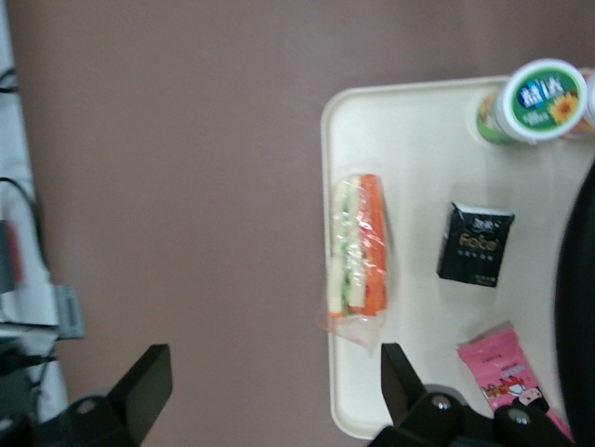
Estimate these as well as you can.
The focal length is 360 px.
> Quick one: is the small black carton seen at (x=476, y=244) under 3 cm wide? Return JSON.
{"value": false}
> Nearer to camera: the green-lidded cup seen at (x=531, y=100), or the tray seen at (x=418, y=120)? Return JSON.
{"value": "green-lidded cup"}
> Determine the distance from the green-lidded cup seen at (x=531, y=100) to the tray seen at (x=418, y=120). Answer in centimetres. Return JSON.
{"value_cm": 10.7}
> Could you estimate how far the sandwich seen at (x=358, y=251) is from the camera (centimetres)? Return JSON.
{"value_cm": 36.6}
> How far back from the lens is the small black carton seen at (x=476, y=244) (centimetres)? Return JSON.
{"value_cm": 32.9}
